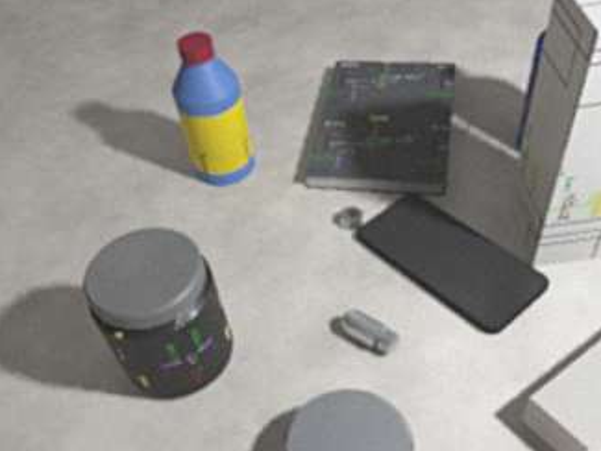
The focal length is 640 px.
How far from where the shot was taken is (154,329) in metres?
0.40

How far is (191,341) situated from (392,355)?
0.502ft

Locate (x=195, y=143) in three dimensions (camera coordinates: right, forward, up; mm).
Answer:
(-97, 596, 74)

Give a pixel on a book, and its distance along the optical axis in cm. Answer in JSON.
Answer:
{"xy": [385, 128], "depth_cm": 63.8}

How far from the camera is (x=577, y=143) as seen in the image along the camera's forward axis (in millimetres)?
430

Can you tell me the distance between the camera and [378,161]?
60.5 cm

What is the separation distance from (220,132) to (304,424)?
0.29 metres

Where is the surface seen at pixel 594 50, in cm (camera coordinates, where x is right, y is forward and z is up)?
(17.0, 38.2, 10.0)

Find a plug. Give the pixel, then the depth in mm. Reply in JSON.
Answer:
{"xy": [370, 329], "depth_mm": 467}

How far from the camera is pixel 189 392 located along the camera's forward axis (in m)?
0.46

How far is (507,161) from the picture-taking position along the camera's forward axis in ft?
2.00

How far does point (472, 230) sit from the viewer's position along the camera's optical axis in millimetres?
542

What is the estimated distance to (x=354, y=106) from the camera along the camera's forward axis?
2.193 feet

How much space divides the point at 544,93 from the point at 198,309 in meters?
0.28

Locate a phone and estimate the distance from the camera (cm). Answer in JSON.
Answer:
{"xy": [453, 263], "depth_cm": 51.9}

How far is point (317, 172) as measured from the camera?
0.60 meters

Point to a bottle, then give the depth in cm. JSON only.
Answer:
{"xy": [211, 113], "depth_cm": 56.8}
